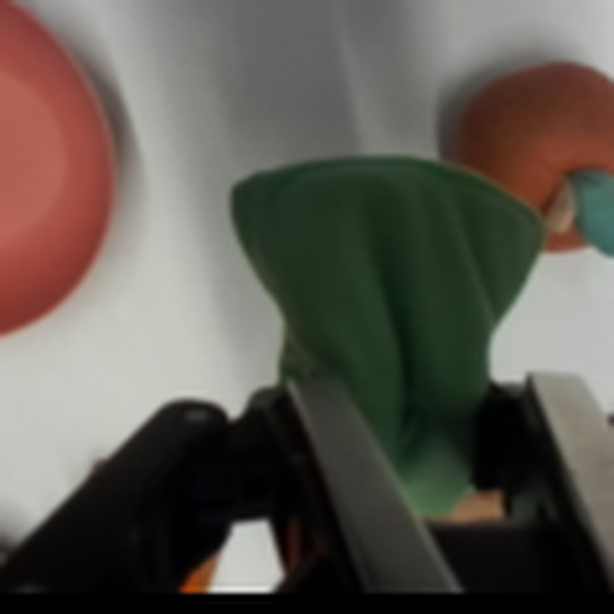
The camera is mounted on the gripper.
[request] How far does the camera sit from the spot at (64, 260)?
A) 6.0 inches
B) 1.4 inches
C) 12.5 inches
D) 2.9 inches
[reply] C
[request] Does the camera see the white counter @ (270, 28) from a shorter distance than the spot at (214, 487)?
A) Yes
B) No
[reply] B
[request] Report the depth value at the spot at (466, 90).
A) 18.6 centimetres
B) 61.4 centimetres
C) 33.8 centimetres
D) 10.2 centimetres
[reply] C
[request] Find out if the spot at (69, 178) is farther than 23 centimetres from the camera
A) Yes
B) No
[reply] A
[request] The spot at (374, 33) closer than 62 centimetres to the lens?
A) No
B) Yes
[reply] B
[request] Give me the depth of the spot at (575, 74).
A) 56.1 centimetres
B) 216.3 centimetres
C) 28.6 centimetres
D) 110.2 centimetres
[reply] C
